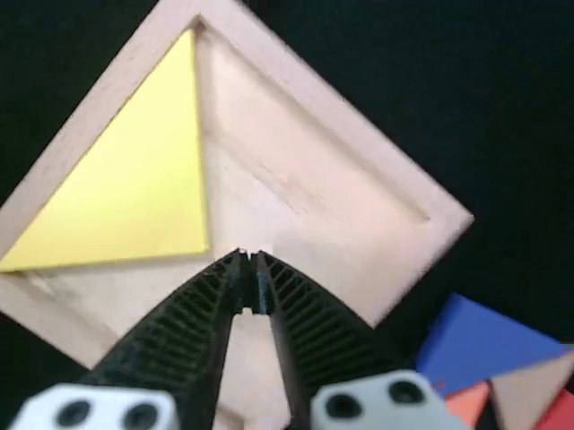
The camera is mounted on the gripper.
Looking at this photo, is pixel <239, 307> farther from the camera than pixel <456, 389>? (yes/no)
Answer:
No.
distance from camera to the bare tray floor near <295, 206>? Give it in cm. A rough figure will do. Tell me briefly.
Answer:
I'd say 14 centimetres.
Please report the distance between the lens and the yellow triangle near <134, 197>. Give it in cm. A rough figure will do. Tell me briefly.
Answer:
The yellow triangle near <134, 197> sits about 14 centimetres away.
Camera distance of pixel <133, 288>? Give it in cm. A rough figure will do. Tell me briefly.
Answer:
Depth: 14 centimetres.
Give an estimate of the distance between pixel <68, 373> and pixel <352, 162>. Give it in cm. A rough figure will do. Tell me briefly.
Answer:
Approximately 13 centimetres.
Compute the depth of pixel <16, 386> in camera coordinates. Give it in cm. A rough figure will do. Tell me briefly.
Answer:
It's roughly 15 centimetres from the lens.
Estimate depth: pixel <68, 373>. Give it in cm. A rough figure will do. Tell me briefly.
Answer:
The depth is 15 centimetres.
